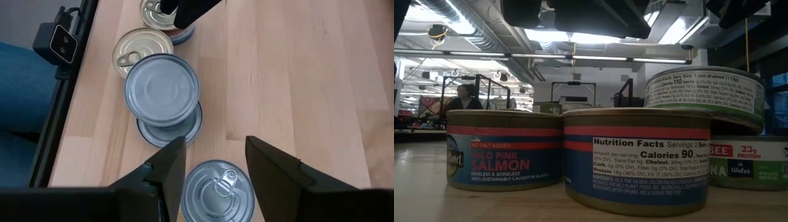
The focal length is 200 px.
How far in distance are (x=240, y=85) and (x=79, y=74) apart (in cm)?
25.5

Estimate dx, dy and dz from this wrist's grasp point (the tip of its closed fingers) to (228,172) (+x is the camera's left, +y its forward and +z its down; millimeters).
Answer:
(-29, 131, 57)

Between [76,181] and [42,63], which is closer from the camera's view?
[76,181]

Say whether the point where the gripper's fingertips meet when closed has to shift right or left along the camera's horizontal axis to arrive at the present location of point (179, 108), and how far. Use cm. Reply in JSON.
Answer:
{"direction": "left", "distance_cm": 2.9}

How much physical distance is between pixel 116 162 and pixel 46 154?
9.9 cm

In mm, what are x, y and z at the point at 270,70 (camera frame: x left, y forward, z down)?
(-117, 312, -61)

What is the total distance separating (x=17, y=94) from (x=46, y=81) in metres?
0.063

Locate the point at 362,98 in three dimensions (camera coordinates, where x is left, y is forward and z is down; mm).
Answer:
(-248, 294, -16)

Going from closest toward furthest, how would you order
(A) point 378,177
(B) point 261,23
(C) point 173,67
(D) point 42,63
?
(C) point 173,67 < (A) point 378,177 < (B) point 261,23 < (D) point 42,63

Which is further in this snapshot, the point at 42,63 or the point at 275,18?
the point at 42,63

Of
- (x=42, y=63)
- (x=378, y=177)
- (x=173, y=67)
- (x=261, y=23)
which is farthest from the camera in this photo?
(x=42, y=63)

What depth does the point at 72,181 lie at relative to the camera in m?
0.269

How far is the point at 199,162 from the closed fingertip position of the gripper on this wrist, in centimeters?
17.1

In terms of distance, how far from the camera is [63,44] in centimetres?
28.8

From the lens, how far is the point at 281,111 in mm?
291

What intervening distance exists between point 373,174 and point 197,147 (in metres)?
0.236

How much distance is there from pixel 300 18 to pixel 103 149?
0.380 m

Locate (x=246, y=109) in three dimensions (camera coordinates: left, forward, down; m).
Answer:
(-0.075, 0.294, -0.001)

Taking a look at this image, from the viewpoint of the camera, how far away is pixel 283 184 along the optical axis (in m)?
0.069

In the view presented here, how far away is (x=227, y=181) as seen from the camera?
0.237m

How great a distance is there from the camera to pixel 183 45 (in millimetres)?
328

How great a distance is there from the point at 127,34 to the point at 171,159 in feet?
0.848

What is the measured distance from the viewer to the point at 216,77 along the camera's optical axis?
1.016ft

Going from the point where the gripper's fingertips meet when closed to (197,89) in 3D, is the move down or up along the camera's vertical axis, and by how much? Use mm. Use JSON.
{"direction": "up", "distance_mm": 43}

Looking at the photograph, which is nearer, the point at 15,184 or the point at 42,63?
the point at 15,184

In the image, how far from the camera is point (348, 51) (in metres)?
0.319

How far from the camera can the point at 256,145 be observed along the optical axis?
9.1 centimetres
